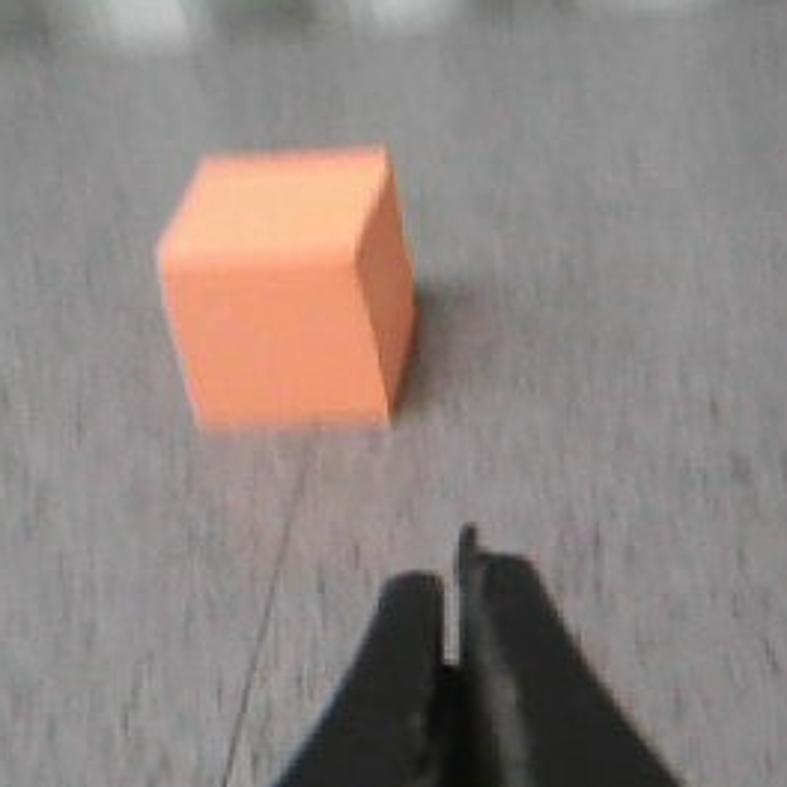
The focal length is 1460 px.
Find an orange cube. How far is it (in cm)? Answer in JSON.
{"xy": [281, 248], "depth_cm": 41.4}
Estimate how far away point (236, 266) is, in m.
0.42
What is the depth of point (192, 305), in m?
0.42
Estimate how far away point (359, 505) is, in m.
0.41
